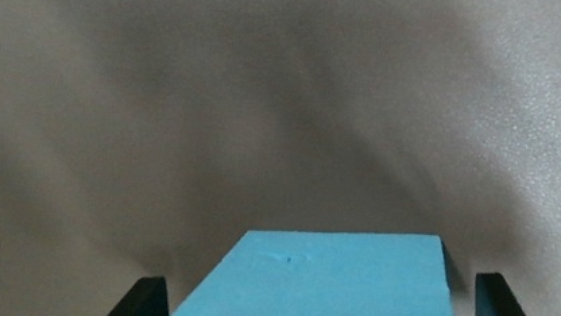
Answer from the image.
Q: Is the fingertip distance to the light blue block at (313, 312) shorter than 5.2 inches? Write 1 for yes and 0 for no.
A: 1
